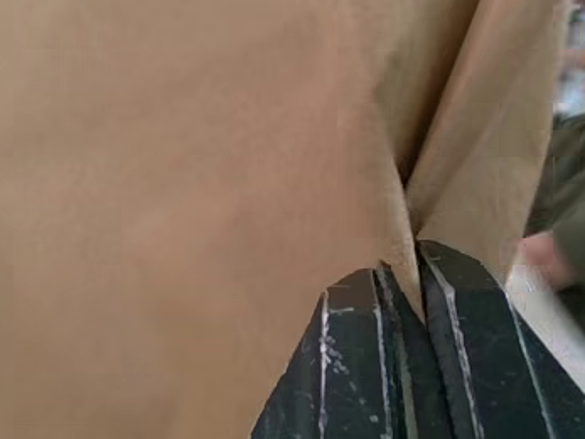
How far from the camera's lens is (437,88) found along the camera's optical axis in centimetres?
9.8

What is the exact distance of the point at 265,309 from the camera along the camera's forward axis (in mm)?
108

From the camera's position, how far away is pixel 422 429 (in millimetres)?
61

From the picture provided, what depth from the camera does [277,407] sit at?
66 mm

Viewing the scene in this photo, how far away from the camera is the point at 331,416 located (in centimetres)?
6.2

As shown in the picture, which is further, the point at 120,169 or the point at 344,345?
the point at 120,169

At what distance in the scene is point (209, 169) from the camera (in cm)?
12.1

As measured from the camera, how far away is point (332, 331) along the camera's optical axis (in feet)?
0.234

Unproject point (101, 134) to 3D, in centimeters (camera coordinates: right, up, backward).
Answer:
(-4.0, 1.8, -14.4)

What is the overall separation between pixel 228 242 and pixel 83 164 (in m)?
0.049

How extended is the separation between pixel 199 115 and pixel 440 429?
0.264 ft

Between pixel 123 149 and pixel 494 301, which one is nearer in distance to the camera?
pixel 494 301

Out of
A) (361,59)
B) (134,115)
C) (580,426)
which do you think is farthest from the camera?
(134,115)

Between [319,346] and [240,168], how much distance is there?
0.053 meters

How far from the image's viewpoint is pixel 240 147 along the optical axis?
116 mm

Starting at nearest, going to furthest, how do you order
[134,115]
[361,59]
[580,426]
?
1. [580,426]
2. [361,59]
3. [134,115]

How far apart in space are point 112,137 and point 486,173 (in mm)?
78

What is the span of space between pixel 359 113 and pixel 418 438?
50 millimetres

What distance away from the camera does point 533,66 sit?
0.335ft

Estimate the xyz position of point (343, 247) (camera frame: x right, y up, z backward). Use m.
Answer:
(0.008, -0.004, -0.096)

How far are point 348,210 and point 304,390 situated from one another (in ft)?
0.117

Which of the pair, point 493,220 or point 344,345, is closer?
point 344,345

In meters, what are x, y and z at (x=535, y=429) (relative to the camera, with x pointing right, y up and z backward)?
(0.022, -0.019, -0.059)
